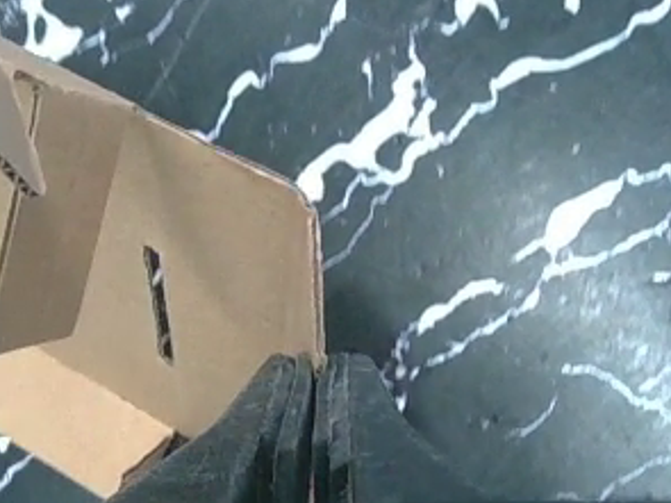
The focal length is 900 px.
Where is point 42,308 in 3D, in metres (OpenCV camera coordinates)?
(-0.052, 0.010, 0.160)

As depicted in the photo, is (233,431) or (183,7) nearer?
(233,431)

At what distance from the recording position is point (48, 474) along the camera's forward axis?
268 mm

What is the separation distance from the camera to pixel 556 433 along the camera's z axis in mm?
236

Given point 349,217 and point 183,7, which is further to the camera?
point 183,7

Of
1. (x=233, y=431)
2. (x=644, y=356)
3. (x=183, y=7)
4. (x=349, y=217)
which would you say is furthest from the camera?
(x=183, y=7)

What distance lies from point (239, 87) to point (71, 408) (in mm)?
105

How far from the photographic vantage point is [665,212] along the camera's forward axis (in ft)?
0.781

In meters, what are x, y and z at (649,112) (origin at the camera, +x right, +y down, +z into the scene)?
(0.086, -0.038, 0.243)

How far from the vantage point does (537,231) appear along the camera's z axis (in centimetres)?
24.5

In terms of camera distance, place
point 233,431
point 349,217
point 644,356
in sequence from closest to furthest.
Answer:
point 233,431 → point 644,356 → point 349,217

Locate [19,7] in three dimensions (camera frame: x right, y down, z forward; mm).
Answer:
(-102, -78, 293)

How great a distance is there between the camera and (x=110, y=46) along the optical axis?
283 millimetres

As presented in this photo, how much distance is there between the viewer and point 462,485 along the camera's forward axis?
0.088 m

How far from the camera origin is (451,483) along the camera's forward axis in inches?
3.47

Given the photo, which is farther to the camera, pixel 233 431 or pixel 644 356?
pixel 644 356

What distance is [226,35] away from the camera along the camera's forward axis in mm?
275

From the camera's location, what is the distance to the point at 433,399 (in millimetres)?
245

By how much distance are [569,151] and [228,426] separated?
16.5cm

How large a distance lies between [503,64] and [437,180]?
3.8 centimetres

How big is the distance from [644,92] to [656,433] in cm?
9.2
